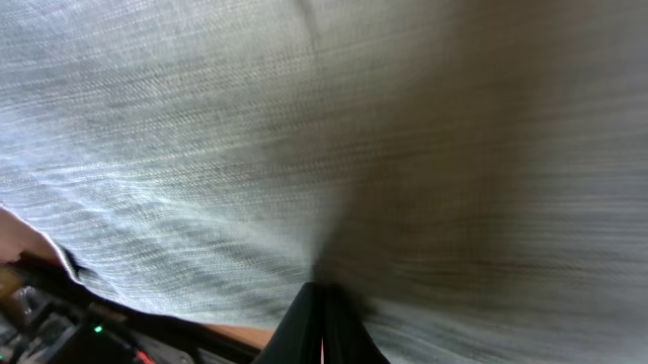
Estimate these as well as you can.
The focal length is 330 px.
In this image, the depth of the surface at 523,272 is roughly 7.5 centimetres.
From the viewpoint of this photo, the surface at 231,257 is 10.2 centimetres away.
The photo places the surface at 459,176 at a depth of 6.9 centimetres.
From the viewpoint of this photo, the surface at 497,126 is 6.2 centimetres away.
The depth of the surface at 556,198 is 6.5 centimetres.
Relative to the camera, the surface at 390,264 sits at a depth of 8.4 centimetres.
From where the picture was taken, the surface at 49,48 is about 8.4 centimetres away.
